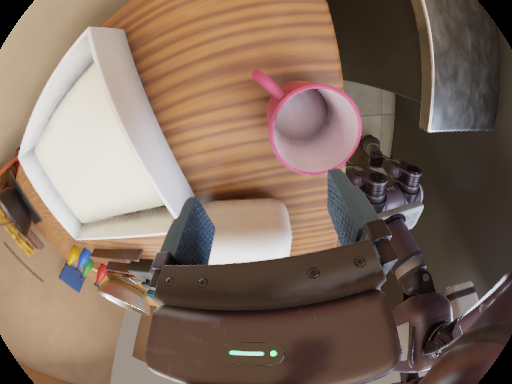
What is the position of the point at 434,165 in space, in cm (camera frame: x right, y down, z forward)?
(98.8, -14.7, 61.2)

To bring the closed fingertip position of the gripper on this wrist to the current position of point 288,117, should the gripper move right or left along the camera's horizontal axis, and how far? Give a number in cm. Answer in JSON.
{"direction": "right", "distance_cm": 3.8}

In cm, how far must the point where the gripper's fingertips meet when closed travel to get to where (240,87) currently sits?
16.4

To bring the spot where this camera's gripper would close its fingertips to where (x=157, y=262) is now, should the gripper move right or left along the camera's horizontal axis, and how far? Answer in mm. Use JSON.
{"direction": "left", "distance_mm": 61}

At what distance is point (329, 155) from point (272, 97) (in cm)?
9.6

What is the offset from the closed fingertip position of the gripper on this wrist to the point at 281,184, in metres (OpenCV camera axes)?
(0.037, -0.021, 0.170)

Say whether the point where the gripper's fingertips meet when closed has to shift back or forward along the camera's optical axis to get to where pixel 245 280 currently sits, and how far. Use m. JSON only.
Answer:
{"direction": "back", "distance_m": 0.071}

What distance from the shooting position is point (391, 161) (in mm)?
680

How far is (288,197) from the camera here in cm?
31.9

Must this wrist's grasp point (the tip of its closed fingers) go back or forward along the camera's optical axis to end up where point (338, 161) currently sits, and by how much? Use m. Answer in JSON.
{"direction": "forward", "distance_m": 0.043}

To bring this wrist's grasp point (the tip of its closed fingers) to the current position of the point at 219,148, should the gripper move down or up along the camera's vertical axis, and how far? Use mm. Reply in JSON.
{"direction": "up", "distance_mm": 74}

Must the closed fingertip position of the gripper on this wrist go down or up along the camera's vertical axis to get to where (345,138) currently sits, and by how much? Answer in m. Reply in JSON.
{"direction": "up", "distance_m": 0.068}

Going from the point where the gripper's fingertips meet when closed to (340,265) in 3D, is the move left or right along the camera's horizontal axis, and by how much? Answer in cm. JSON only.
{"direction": "right", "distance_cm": 2.4}

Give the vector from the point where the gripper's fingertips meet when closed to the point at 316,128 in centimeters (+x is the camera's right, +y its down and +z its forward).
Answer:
(8.0, -9.9, 10.0)

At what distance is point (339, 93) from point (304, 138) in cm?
11.5

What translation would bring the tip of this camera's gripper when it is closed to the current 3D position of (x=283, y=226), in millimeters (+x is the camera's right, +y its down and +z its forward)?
(33, 42, 120)

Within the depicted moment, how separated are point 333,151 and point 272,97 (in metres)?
0.096

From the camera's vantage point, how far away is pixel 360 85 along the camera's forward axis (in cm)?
79.4

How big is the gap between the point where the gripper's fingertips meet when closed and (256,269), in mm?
72

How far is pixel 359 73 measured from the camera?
0.521 metres
